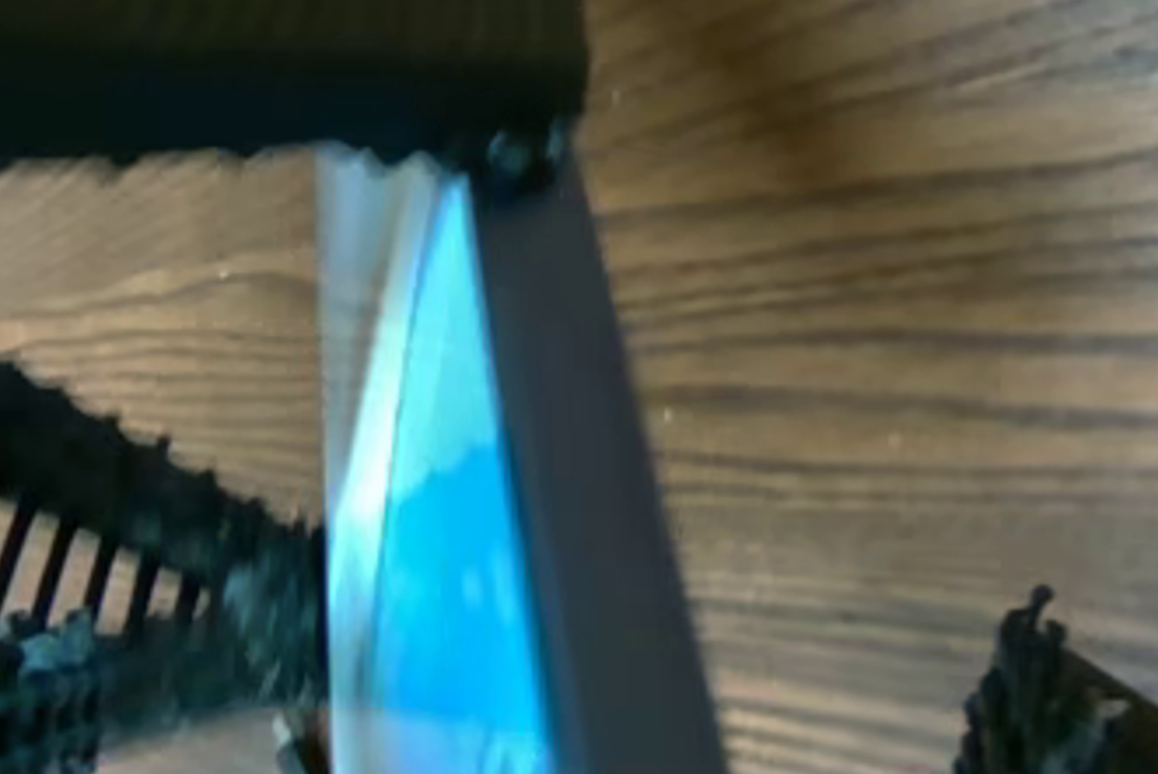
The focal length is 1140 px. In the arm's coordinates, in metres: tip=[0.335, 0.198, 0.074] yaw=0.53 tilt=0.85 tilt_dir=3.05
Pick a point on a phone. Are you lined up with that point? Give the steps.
Phone: at (488, 523)
Spot straight below the gripper: (963, 533)
Offset right in the image ≈ 0.011 m (measured parallel to the ground, though from here the point appears left of the landing spot)
Offset up in the image ≈ 0.018 m
Image right, in the arm's axes = (cos(yaw), sin(yaw)) = (cos(0.53), sin(0.53)) = (0.863, 0.506)
Image up, in the arm's axes = (-sin(yaw), cos(yaw)) = (-0.506, 0.863)
Move = offset right × image right + offset up × image up = 0.011 × (0.863, 0.506) + 0.018 × (-0.506, 0.863) = (0.000, 0.021) m
New position = tip + move = (0.335, 0.198) + (0.000, 0.021) = (0.335, 0.219) m
Length of the move = √(0.000² + 0.021²) = 0.021 m
Lined up (within 0.02 m)? 0.021 ≥ 0.02, so no
